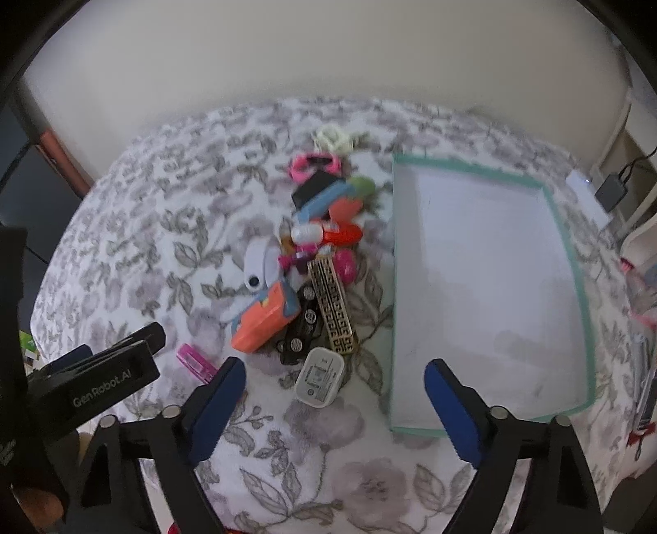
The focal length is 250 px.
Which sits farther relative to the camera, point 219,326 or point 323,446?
point 219,326

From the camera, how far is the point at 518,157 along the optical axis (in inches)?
11.76

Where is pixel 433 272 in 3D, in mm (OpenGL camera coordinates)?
(98, 16, -233)

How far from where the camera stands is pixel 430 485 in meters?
0.16

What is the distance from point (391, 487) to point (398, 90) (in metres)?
0.62

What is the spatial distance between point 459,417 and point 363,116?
17.69 inches

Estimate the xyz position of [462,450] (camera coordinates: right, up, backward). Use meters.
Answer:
(0.045, -0.056, -0.067)

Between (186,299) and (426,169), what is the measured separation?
0.33 metres

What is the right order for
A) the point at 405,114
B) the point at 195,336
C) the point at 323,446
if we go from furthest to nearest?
the point at 405,114, the point at 195,336, the point at 323,446

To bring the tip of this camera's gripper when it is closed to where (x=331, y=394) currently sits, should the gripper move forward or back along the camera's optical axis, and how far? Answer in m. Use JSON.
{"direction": "forward", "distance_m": 0.036}

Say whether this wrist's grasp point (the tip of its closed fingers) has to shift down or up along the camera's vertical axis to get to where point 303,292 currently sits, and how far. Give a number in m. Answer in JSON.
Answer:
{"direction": "up", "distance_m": 0.034}

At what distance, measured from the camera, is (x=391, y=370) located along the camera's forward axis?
0.664ft

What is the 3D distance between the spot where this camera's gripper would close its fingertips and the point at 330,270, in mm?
84

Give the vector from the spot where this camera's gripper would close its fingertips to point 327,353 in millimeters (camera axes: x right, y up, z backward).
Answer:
(-5, -9, -48)

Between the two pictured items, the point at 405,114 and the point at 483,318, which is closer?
the point at 483,318

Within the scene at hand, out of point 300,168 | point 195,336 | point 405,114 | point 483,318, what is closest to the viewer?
point 483,318

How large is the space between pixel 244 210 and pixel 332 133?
16.4 centimetres

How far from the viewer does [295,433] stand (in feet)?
0.62

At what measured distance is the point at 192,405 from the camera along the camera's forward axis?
2.89 inches

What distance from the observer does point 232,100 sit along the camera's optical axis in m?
0.46

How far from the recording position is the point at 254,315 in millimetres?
204

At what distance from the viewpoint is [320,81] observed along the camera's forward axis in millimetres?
401

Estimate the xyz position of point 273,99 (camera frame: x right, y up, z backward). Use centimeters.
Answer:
(-13.3, 42.4, -43.4)

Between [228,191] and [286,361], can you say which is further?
[228,191]

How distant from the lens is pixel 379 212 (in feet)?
0.89

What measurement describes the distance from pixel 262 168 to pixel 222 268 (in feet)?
0.55

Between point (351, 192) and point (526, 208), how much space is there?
23.9 centimetres
